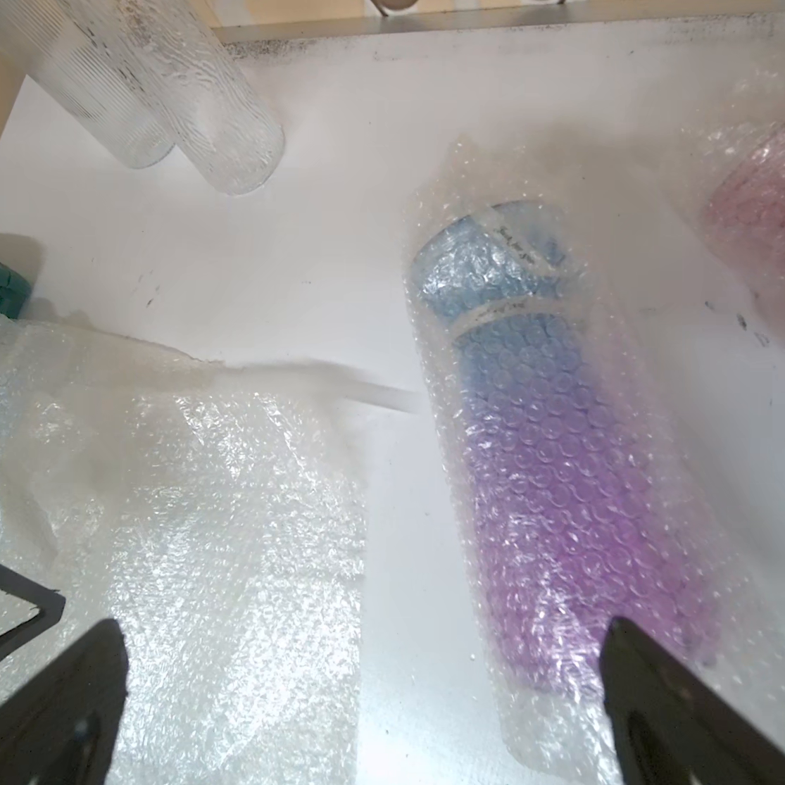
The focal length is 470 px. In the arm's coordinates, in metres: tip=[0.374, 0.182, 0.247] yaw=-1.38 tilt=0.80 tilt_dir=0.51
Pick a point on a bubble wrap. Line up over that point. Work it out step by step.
Bubble wrap: at (595, 538)
Going straight down, the gripper lands at: (458, 571)
Offset right in the image ~ 0.068 m
Offset up in the image ~ 0.020 m
Image right, in the arm's axes = (cos(yaw), sin(yaw)) = (cos(-1.38), sin(-1.38)) = (0.190, -0.982)
Image up, in the arm's axes = (-sin(yaw), cos(yaw)) = (0.982, 0.190)
Move = offset right * image right + offset up * image up = 0.068 * (0.190, -0.982) + 0.020 * (0.982, 0.190) = (0.033, -0.063) m
New position = tip + move = (0.374, 0.182) + (0.033, -0.063) = (0.407, 0.119) m
Distance to move = sqrt(0.033**2 + (-0.063)**2) = 0.071 m
Lined up before the move (within 0.02 m)? 0.071 >= 0.02, so no
